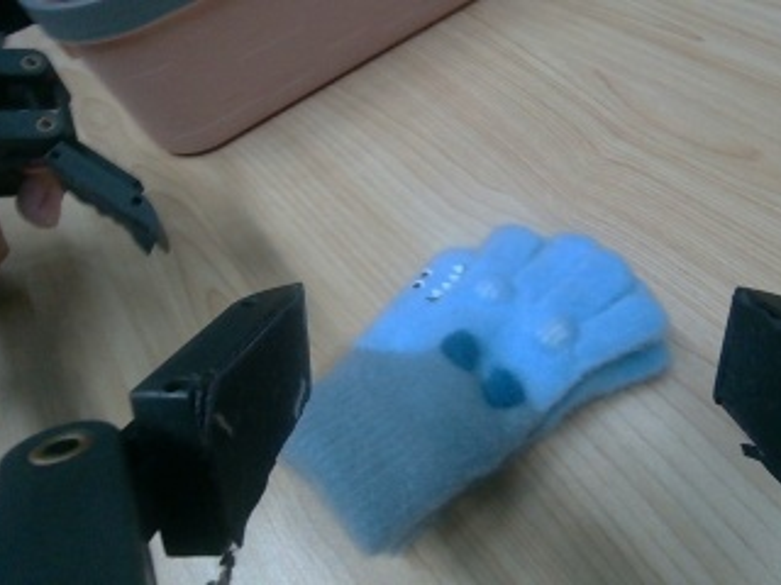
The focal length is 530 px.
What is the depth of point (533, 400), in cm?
16.5
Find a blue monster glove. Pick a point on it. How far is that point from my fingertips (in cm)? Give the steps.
Where the fingertips would meet: at (502, 323), depth ≈ 11.2 cm
Blue monster glove: at (521, 332), depth ≈ 18.1 cm
Ahead = object depth - fingertip depth = 18.1 - 11.2 = 6.9 cm
Right of the fingertips ≈ 1.2 cm
Down from the fingertips ≈ 0.7 cm
Straight-line distance = √(ahead² + right² + down²) = √(6.9² + 1.2² + 0.7²) = 7.0 cm
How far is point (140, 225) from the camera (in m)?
0.169
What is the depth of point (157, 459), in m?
0.065
